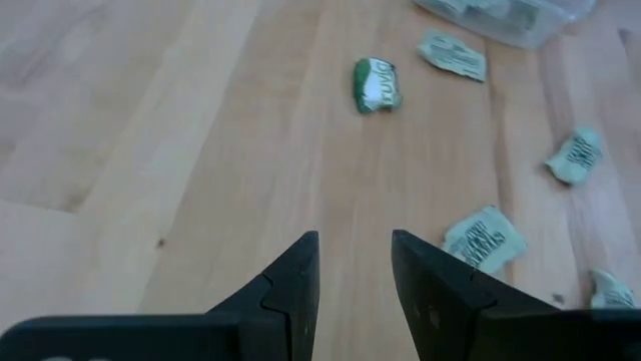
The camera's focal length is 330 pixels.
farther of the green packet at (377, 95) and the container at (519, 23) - The container.
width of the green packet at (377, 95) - 3.3cm.
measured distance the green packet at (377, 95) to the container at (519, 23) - 15.5cm.
